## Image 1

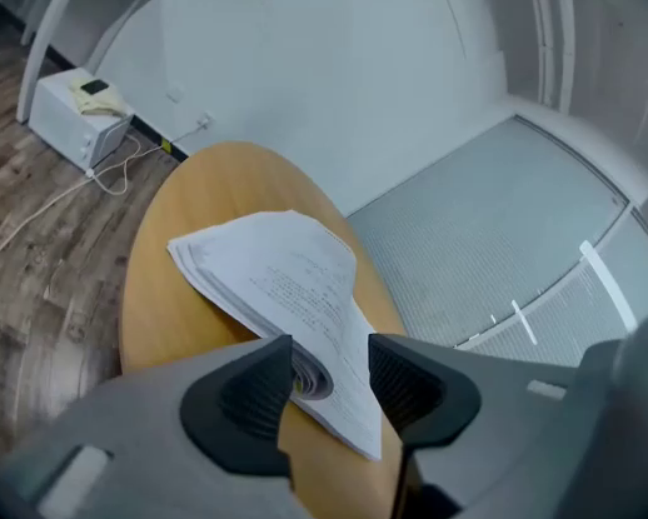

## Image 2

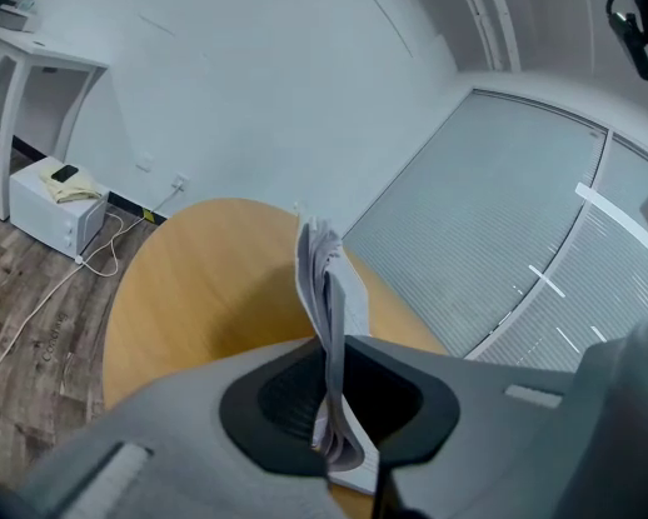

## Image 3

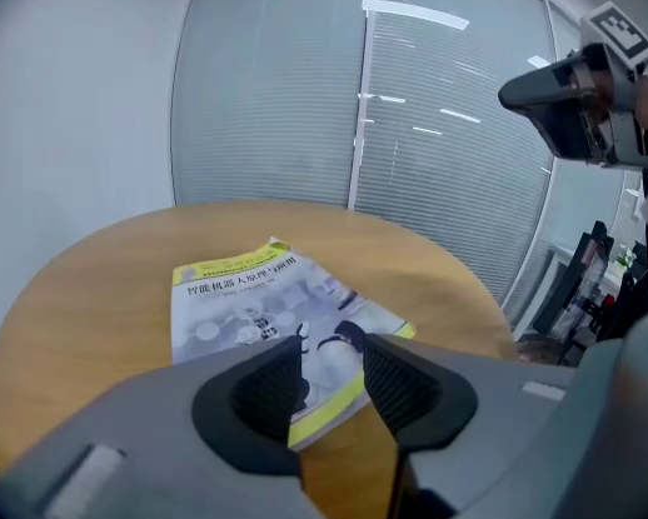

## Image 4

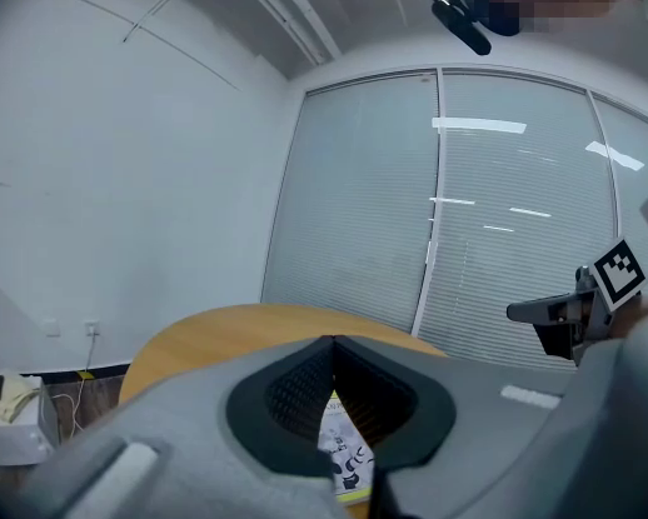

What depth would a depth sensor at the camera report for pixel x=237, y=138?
around 4.0 feet
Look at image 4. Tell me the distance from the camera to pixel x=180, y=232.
around 3.5 feet
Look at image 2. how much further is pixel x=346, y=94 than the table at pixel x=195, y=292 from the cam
around 2.7 feet
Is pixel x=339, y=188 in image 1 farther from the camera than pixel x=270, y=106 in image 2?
yes
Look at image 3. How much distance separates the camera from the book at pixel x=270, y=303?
around 0.7 feet
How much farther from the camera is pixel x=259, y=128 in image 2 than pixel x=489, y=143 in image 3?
1.2 feet
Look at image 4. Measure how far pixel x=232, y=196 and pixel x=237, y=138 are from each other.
around 1.5 feet
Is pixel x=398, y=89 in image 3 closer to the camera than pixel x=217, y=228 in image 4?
yes
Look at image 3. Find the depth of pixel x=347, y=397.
around 0.4 feet
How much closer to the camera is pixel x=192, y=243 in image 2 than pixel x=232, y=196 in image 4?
3.5 feet
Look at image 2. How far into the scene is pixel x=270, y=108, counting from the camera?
around 3.0 feet
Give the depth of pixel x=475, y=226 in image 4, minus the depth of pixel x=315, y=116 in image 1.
-0.9 feet
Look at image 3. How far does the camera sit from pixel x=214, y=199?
around 3.2 feet
